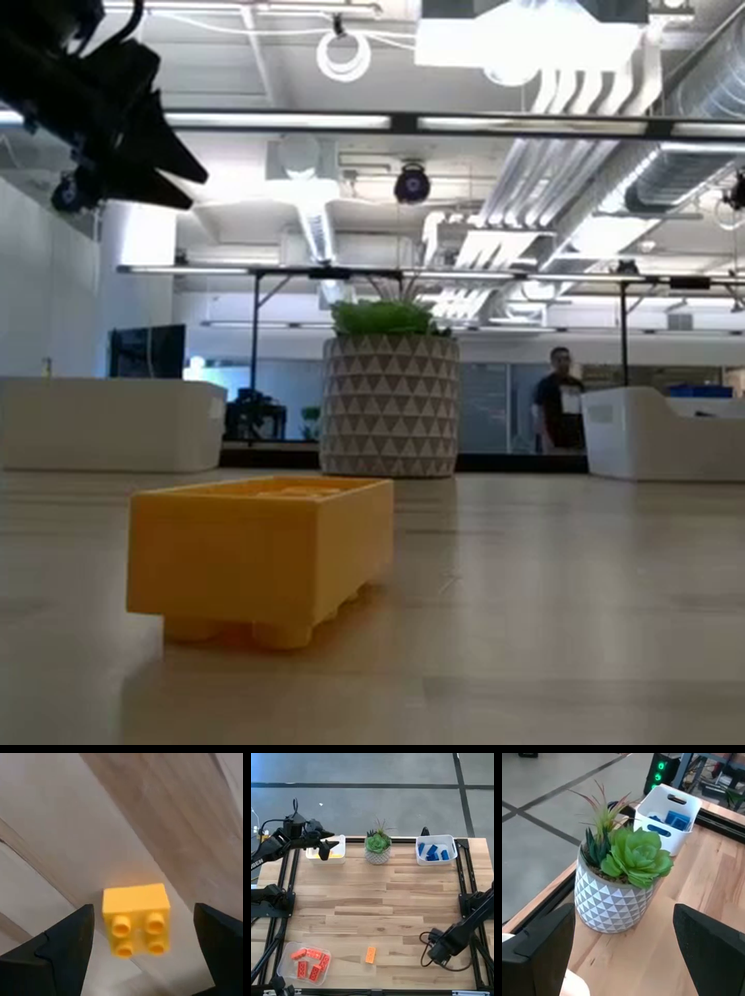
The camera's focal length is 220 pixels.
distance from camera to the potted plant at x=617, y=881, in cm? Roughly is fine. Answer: 31cm
